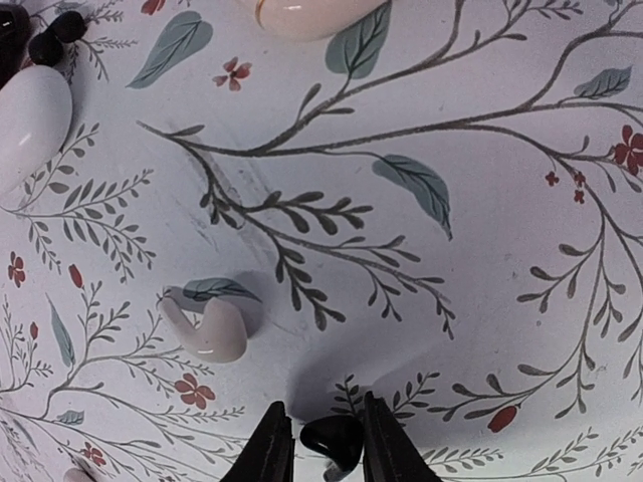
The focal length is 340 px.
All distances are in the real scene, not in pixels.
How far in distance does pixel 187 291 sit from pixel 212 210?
2.7cm

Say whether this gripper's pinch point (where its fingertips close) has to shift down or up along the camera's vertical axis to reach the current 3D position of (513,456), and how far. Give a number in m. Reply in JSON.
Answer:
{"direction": "down", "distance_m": 0.023}

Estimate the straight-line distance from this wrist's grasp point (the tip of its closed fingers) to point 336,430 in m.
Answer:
0.006

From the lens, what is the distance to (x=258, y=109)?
90 millimetres

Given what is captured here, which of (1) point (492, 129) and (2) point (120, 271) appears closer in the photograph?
(1) point (492, 129)

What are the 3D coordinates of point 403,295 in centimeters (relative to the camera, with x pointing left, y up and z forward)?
(-2.2, -1.5, 8.9)

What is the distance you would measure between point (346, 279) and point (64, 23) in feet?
0.477

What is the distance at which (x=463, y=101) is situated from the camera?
8.1cm

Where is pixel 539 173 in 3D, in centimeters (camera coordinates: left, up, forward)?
(-5.9, 1.8, 8.0)

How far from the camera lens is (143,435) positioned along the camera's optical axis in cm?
11.0

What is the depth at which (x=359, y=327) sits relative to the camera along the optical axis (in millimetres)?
92

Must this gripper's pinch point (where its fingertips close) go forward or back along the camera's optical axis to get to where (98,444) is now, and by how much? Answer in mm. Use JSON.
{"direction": "forward", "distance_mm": 23}

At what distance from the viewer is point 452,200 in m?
0.085

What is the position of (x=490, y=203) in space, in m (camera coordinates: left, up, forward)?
(-0.045, 0.009, 0.083)

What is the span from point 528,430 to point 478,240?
0.069 meters

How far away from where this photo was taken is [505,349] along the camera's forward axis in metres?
0.086

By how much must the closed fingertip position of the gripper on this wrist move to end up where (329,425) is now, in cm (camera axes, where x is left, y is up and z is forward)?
(-0.1, -0.4, 0.0)

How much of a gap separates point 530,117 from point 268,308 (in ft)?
0.301

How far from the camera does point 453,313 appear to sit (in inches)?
3.45

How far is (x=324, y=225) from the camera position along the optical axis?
0.090 metres

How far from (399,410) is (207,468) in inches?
3.07

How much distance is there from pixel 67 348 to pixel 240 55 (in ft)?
0.433

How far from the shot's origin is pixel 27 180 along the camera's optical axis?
4.21 inches

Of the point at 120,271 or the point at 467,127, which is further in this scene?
the point at 120,271
